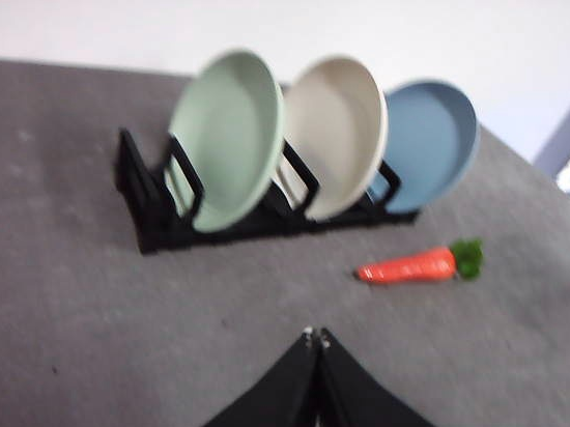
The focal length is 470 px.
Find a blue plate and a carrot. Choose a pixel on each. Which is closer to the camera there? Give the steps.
Blue plate: at (434, 130), depth: about 67.4 cm
Carrot: at (440, 263), depth: about 60.0 cm
Compare the depths: 60.0 < 67.4
Closer: carrot
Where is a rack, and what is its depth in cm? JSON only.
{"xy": [162, 228], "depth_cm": 49.7}
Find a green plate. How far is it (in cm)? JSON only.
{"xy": [227, 123], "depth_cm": 53.9}
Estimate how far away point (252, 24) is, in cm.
82.8
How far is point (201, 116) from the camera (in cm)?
55.9
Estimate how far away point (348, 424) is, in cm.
8.2
